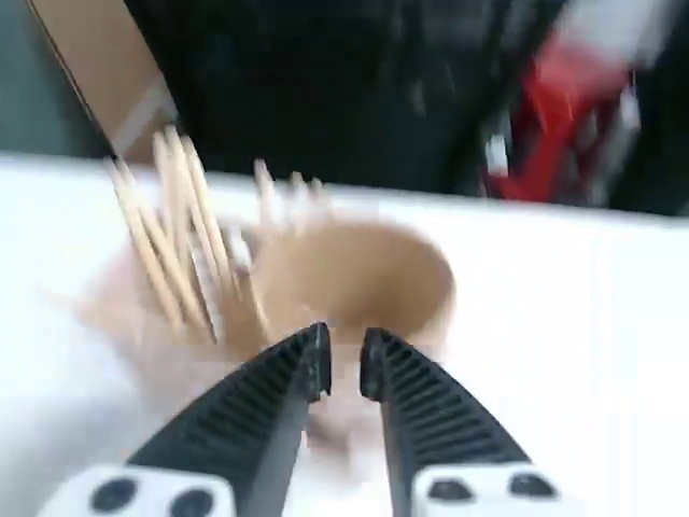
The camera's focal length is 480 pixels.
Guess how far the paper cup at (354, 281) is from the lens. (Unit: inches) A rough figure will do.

About 9 in from the camera.

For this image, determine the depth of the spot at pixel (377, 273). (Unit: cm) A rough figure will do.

Its depth is about 23 cm.

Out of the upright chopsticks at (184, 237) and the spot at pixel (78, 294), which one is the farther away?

The spot at pixel (78, 294) lies farther out.

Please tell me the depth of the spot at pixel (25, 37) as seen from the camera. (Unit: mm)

Maybe 1012 mm.

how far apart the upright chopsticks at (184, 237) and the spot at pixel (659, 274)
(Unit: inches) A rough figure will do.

My estimate is 16 in.

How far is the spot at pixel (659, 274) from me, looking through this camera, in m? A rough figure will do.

About 0.42 m from the camera.

